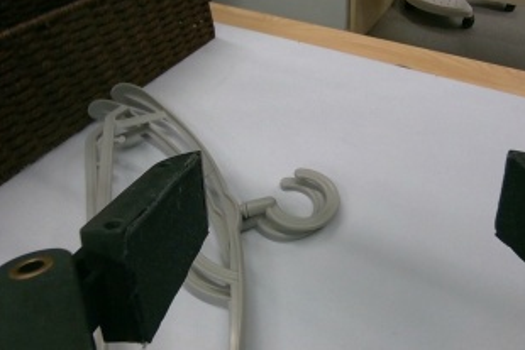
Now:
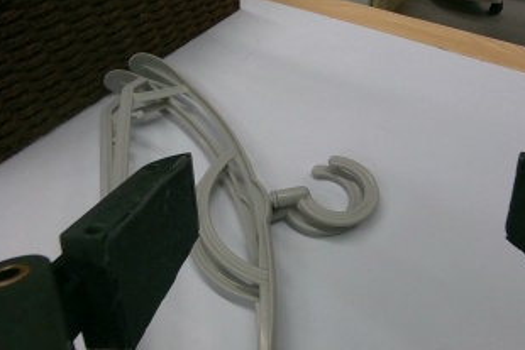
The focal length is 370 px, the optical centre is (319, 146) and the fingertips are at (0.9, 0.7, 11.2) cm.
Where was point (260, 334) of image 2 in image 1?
[231, 328]
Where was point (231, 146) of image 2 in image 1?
[206, 164]
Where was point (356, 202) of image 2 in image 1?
[319, 208]
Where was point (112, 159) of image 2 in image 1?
[97, 182]
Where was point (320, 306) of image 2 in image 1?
[287, 301]
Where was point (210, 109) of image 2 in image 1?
[187, 131]
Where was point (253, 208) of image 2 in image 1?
[225, 218]
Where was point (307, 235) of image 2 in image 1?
[275, 240]
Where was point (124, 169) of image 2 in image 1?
[107, 191]
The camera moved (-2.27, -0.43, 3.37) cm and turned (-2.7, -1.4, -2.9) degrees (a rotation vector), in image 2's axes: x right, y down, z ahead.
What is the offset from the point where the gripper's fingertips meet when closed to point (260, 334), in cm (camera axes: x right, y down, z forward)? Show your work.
In image 1: (231, 328)
Lens distortion: small
Without the rotation = (231, 328) rotated by (2.7, 1.4, 2.9) degrees = (234, 302)
Parallax in y = 302 - 334 = -32 px
Pixels from centre = 302 - 146 = 156 px
Depth = (focal length * move down - pixels from centre * move ahead) / parallax = (370 * (-0.43) - 156 * 3.37) / (-32) = (-159.1 - 525.72) / (-32) = -684.82 / (-32) = 21.4 cm
Right of the camera = (x - centre x) * depth / focal length = (260 - 319) * 21.4 / 370 = -3.4 cm
Down from the camera = (y - centre y) * depth / focal length = (334 - 146) * 21.4 / 370 = 10.9 cm
Offset = (right, down, depth) - fingertips = (-3.4, 10.9, 21.4) - (0.9, 0.7, 11.2) = (-4.3, 10.2, 10.2) cm
Is that point where the fingertips would close? no
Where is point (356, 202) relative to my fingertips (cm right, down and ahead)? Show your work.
In image 1: (319, 208)
Lens distortion: small
Without the rotation = (319, 208) rotated by (2.7, 1.4, 2.9) degrees = (325, 190)
Parallax in x = 325 - 356 = -31 px
Pixels from centre = 325 - 319 = 6 px
Depth = (focal length * move right - pixels from centre * move ahead) / parallax = (370 * (-2.27) - 6 * 3.37) / (-31) = (-839.9 - 20.22) / (-31) = -860.12 / (-31) = 27.7 cm
Right of the camera = (x - centre x) * depth / focal length = (356 - 319) * 27.7 / 370 = 2.8 cm
Down from the camera = (y - centre y) * depth / focal length = (202 - 146) * 27.7 / 370 = 4.2 cm
Offset = (right, down, depth) - fingertips = (2.8, 4.2, 27.7) - (0.9, 0.7, 11.2) = (1.9, 3.5, 16.5) cm
Is that point where the fingertips would close? no
